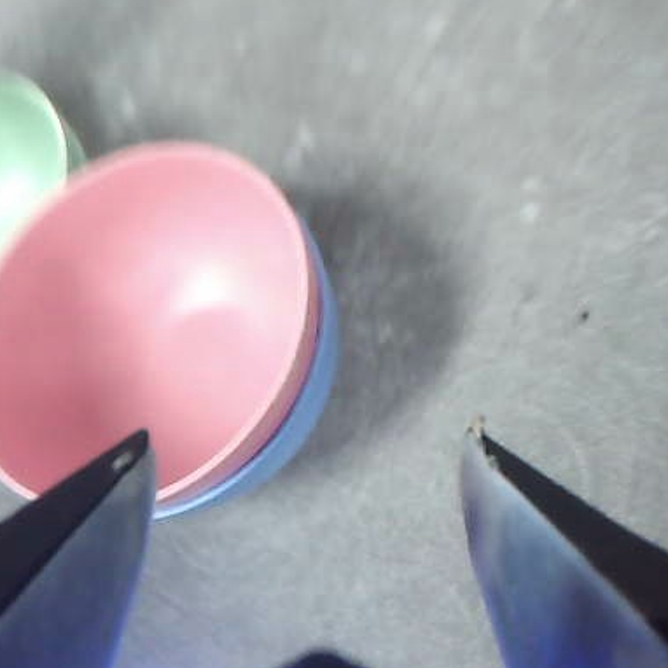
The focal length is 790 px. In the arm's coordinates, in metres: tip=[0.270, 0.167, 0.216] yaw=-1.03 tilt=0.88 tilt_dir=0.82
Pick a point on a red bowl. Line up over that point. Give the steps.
Red bowl: pixel (140, 312)
Spot straight below the gripper: (467, 593)
Offset right in the image ≈ -0.145 m
Offset up in the image ≈ 0.129 m
Image right, in the arm's axes = (cos(yaw), sin(yaw)) = (cos(-1.03), sin(-1.03)) = (0.515, -0.857)
Image up, in the arm's axes = (-sin(yaw), cos(yaw)) = (0.857, 0.515)
Move = offset right × image right + offset up × image up = -0.145 × (0.515, -0.857) + 0.129 × (0.857, 0.515) = (0.036, 0.191) m
Target = tip + move = (0.270, 0.167) + (0.036, 0.191) = (0.306, 0.358) m
Distance to move = √(0.036² + 0.191²) = 0.194 m
Lined up before moving (within 0.02 m)? 0.194 ≥ 0.02, so no
